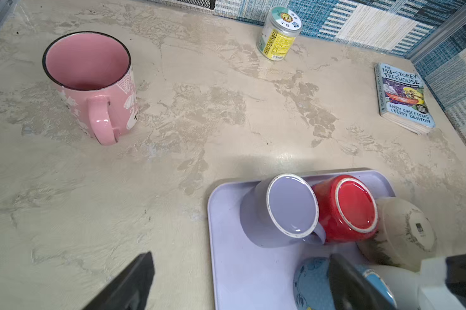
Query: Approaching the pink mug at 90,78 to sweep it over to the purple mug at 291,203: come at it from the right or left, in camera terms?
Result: Left.
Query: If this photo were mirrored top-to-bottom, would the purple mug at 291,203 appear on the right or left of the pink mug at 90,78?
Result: Right.
